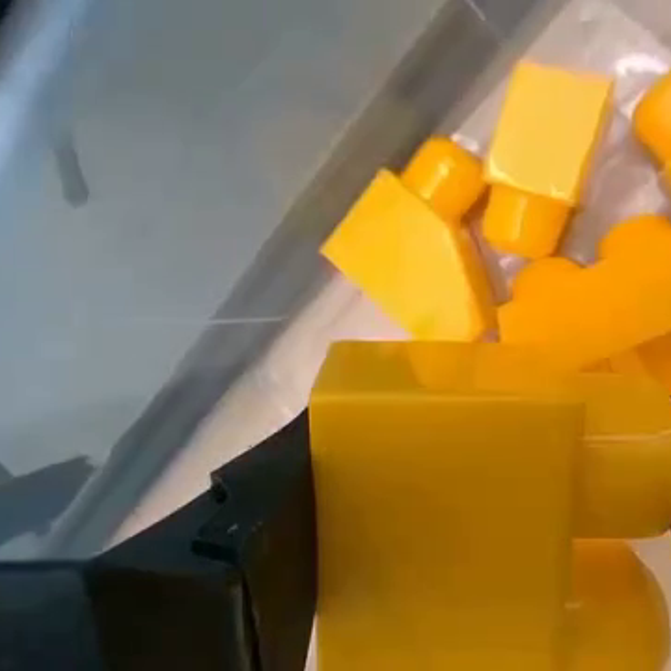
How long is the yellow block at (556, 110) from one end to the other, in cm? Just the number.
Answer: 6
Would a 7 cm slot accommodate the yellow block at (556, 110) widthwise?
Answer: yes
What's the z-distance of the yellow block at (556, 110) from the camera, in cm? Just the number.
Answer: 18
